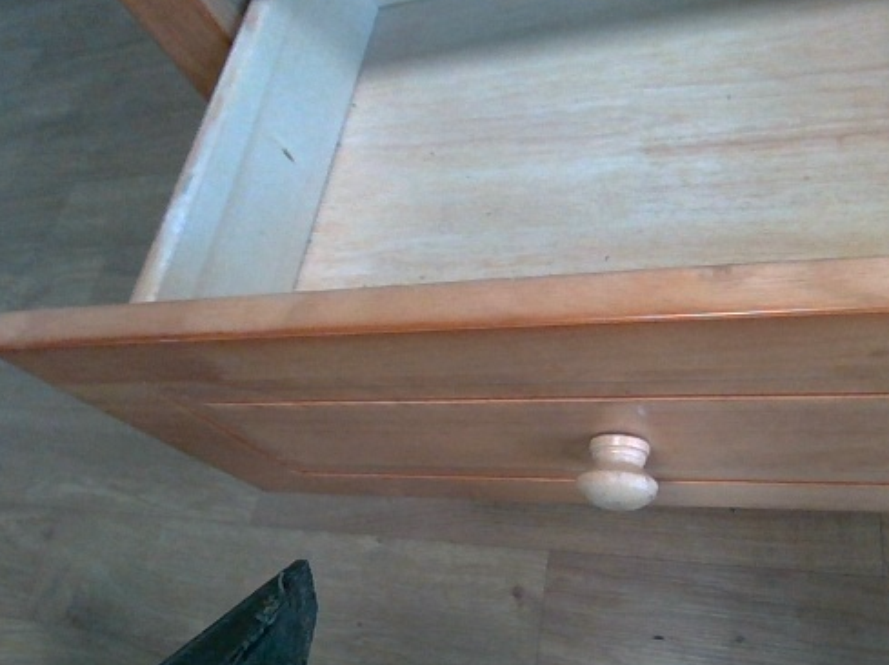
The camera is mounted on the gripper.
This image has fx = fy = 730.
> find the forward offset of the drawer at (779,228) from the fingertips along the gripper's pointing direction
about 8.2 inches
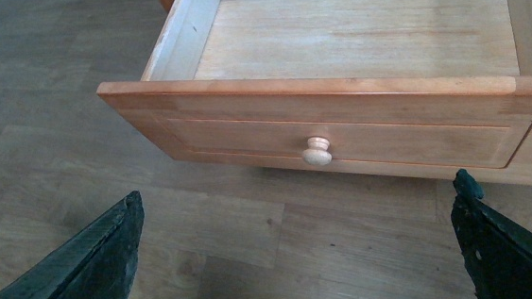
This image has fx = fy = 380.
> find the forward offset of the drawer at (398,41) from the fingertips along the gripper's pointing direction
about 12.1 inches
